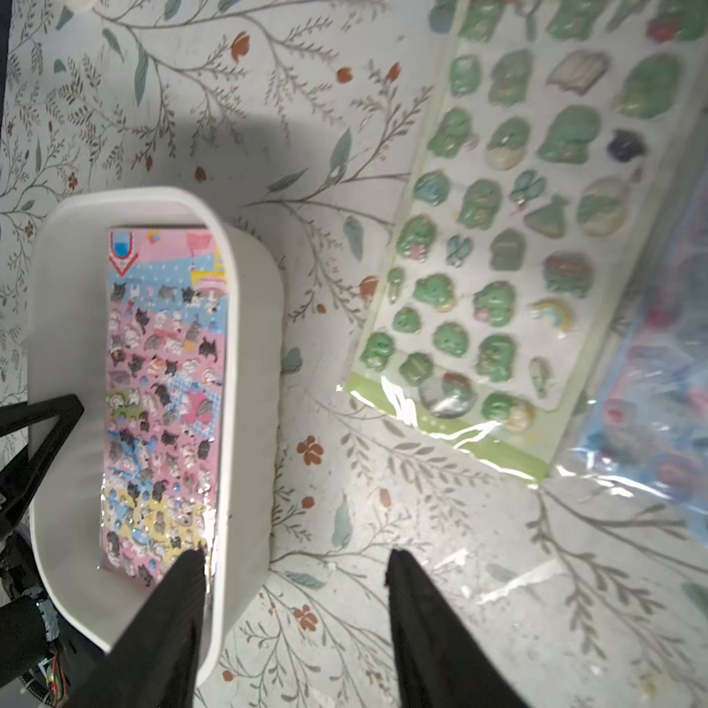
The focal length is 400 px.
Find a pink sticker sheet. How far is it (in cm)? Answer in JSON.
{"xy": [166, 343], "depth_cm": 24.4}
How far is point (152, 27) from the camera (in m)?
0.285
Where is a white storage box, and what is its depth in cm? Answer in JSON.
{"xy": [99, 598], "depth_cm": 26.6}
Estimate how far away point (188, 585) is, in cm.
7.3
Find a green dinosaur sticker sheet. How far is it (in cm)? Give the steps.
Location: (574, 84)
Edges: (420, 152), (641, 245)
Apparent size = √((641 - 420)² + (245 - 152)²) = 240 px
Real size ≈ 9.4 cm
Depth = focal length × real size / apparent size = 400 × 9.4 / 240 = 15.7 cm
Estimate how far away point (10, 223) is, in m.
0.422
